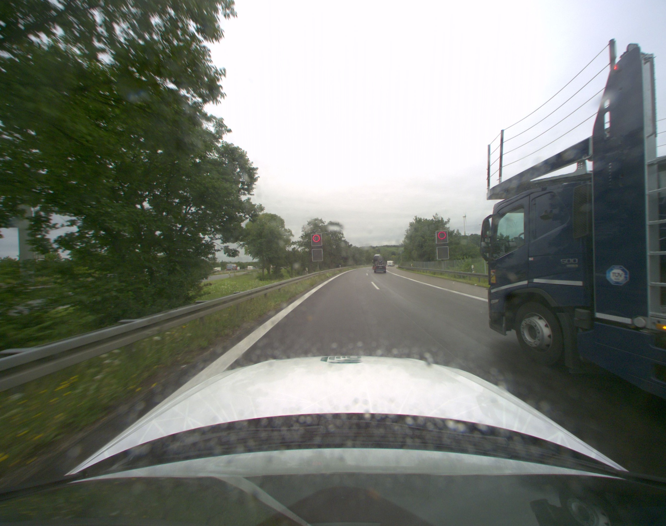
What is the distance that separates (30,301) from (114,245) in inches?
296

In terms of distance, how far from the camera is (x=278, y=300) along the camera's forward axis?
372 inches

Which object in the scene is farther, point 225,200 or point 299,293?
point 299,293

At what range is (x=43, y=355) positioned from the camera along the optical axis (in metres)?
2.51

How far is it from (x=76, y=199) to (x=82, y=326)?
5.07 metres

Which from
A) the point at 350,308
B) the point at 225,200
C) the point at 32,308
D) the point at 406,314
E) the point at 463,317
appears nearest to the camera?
the point at 32,308

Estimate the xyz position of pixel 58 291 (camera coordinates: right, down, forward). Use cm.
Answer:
(-467, 49, 417)

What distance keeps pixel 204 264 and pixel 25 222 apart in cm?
482

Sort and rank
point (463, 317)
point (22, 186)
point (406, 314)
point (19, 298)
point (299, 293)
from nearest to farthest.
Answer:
point (19, 298) < point (22, 186) < point (463, 317) < point (406, 314) < point (299, 293)

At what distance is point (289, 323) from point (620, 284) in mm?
5851

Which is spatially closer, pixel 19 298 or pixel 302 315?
pixel 19 298

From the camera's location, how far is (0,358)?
100.0 inches

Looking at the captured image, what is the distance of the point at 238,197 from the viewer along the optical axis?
984 cm

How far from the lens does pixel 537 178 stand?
3916 mm

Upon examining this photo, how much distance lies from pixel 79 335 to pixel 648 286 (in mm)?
6466

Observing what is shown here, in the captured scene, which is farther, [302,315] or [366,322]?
[302,315]

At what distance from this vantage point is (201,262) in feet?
32.7

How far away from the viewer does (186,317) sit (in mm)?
4866

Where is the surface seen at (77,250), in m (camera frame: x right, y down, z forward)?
(-7.21, -0.30, 6.91)

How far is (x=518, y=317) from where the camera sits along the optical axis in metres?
4.08

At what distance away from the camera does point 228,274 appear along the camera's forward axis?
38.3 m

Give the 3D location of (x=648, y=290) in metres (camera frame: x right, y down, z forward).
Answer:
(2.93, 0.26, 2.35)

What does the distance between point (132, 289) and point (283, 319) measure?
16.2 feet
